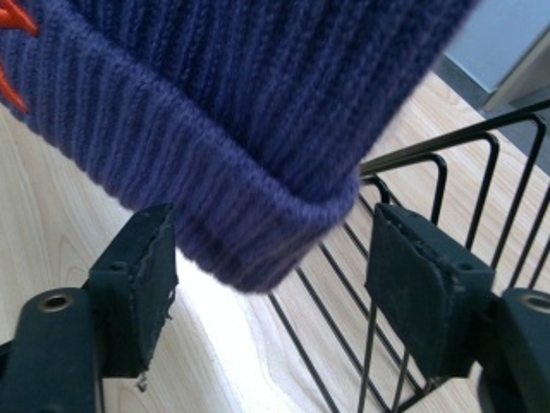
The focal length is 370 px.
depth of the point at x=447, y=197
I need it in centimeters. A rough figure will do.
Its depth is about 38 cm.
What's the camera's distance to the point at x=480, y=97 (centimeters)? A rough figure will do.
About 137 cm.
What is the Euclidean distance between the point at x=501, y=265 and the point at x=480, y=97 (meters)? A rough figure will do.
They're about 1.22 m apart.
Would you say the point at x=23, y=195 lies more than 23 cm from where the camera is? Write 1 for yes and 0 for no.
1
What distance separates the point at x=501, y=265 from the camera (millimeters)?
The point at x=501, y=265 sits about 351 mm away.
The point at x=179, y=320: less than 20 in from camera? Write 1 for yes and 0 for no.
1
